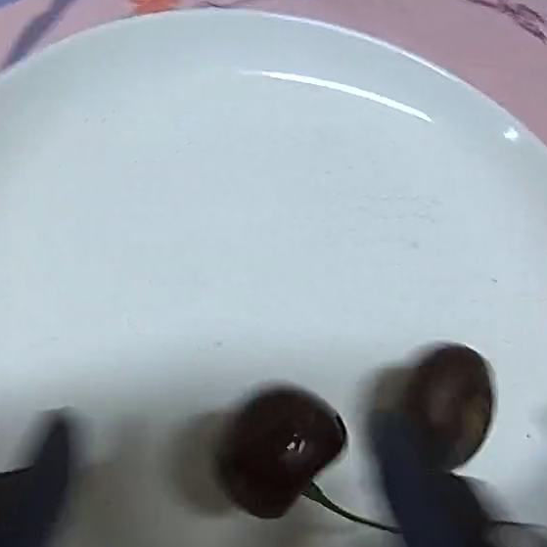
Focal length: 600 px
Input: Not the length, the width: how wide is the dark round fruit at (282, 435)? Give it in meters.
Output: 0.032 m
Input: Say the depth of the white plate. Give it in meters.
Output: 0.208 m
